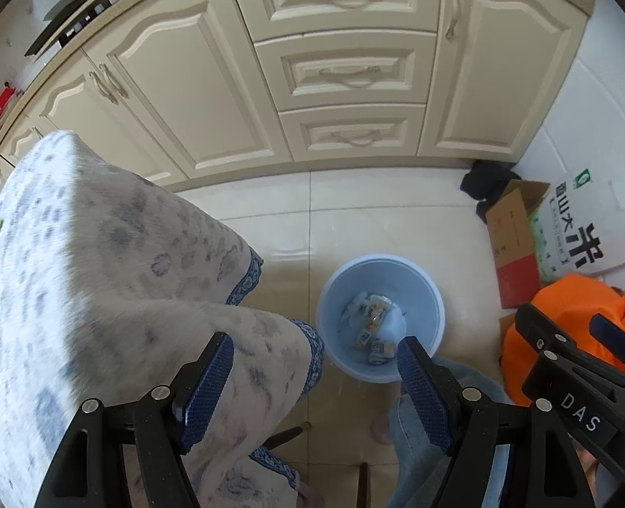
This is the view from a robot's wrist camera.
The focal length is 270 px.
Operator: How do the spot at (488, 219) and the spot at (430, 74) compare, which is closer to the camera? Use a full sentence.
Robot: Comparing the spot at (488, 219) with the spot at (430, 74), the nearer to the camera is the spot at (430, 74).
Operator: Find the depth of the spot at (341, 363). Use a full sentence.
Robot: From the lens, the spot at (341, 363) is about 45.7 centimeters away.
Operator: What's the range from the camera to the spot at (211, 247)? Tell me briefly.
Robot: The spot at (211, 247) is at a depth of 26.4 centimeters.
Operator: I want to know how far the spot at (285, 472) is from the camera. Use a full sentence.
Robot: In this image, the depth of the spot at (285, 472) is roughly 27.2 centimeters.
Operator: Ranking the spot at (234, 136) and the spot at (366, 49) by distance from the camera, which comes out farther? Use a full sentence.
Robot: In this photo, of the spot at (234, 136) and the spot at (366, 49), the more distant one is the spot at (234, 136).
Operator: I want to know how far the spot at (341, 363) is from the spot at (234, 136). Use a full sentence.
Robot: The actual distance between the spot at (341, 363) and the spot at (234, 136) is close to 68.0 centimeters.
